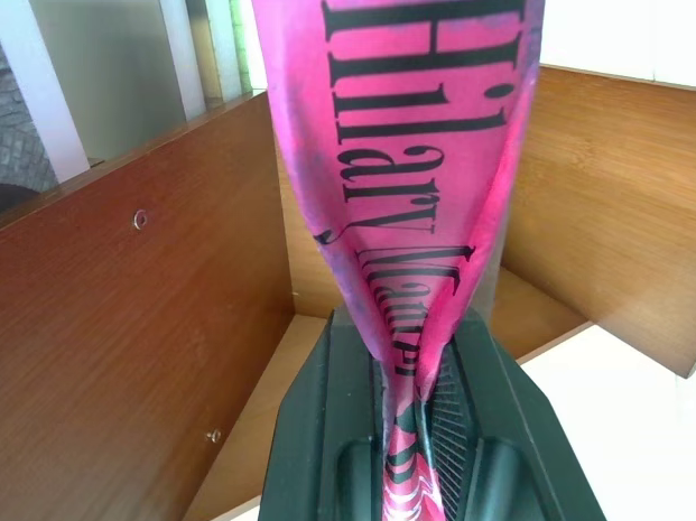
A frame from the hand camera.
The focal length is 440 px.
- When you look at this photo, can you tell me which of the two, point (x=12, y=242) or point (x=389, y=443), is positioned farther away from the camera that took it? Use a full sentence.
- Between point (x=12, y=242) and point (x=389, y=443), the greater distance from the camera belongs to point (x=12, y=242).
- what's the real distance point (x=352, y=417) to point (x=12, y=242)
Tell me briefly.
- distance from point (x=352, y=417) to point (x=12, y=242) is roughly 0.129 m
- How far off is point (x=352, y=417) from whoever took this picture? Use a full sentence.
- Seen from the camera, point (x=352, y=417) lies at a depth of 0.062 m.
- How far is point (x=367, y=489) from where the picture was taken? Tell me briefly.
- Point (x=367, y=489) is at a depth of 0.061 m.
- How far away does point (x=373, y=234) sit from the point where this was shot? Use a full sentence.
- The distance between the camera and point (x=373, y=234) comes out to 0.063 m.
